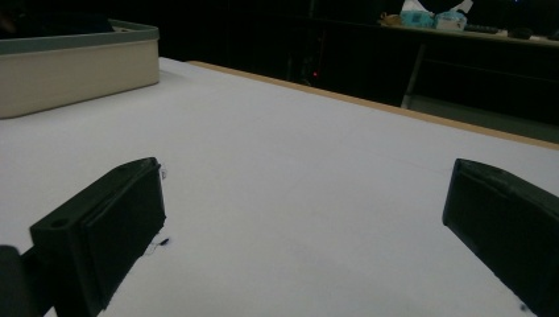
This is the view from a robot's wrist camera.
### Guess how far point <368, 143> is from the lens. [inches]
Approx. 13.8 inches.

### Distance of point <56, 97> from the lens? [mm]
Approx. 376 millimetres.

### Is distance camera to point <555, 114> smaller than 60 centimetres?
No.

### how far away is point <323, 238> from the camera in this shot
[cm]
Approx. 21.1 centimetres.

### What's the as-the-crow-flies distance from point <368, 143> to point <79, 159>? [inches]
Approx. 12.4 inches.

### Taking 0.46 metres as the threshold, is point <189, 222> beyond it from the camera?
No.

